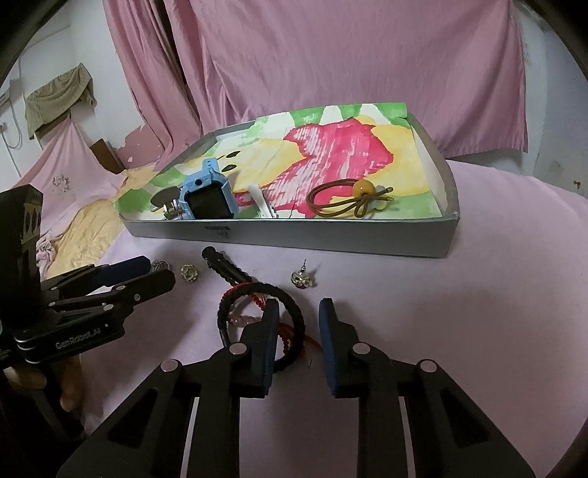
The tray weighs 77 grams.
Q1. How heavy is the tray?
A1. 77 grams

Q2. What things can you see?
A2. Tray, blue object, brown cord, black loop, short black piece, small metallic bits, pink cloth, drapes, black gripper parts

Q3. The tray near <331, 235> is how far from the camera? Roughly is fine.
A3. 138 millimeters.

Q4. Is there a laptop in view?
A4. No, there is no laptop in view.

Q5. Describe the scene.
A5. A grey-sided tray with a colourful floral-looking base sits on a pale pink cloth, holding a blue object and a looped brown cord. In front of it lie a black ring-shaped loop, a short black piece and some small metallic bits, with black gripper parts at the edges. Pink drapes hang behind.

